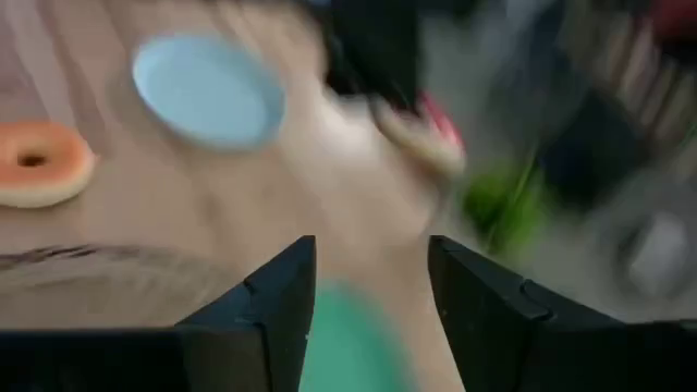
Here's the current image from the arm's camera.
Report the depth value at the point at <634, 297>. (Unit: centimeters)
219.2 cm
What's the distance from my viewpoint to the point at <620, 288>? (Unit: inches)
86.5 in
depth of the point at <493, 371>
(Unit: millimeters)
72 mm
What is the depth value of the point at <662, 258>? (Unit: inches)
92.9 in
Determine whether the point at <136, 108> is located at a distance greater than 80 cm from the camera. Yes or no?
No
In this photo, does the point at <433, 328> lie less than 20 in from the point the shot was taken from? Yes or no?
Yes
